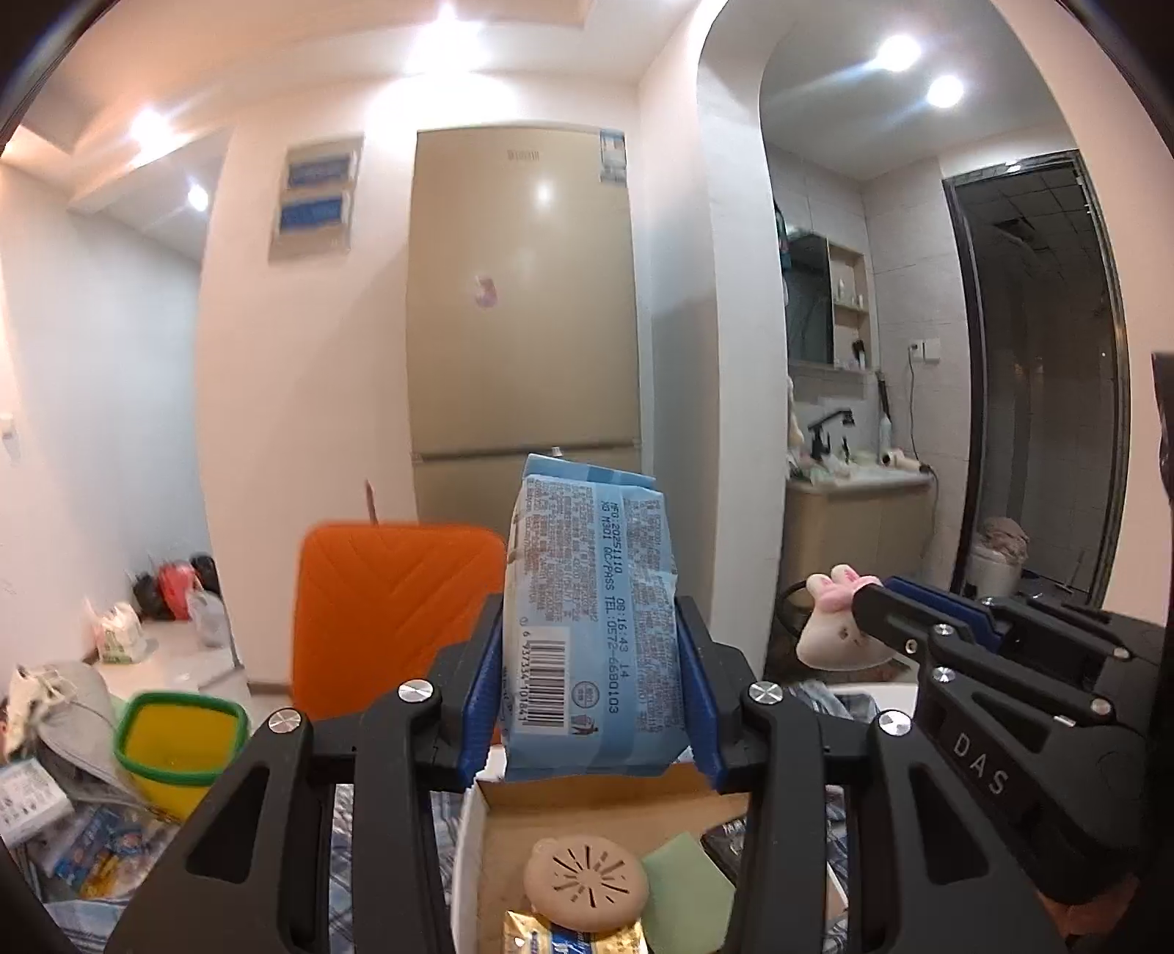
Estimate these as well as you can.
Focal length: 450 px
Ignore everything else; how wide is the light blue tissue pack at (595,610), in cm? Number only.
4.3

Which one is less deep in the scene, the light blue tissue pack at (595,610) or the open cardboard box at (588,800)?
light blue tissue pack

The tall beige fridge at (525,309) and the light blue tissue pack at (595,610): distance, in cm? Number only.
92.2

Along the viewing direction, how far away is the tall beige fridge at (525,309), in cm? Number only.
91.5

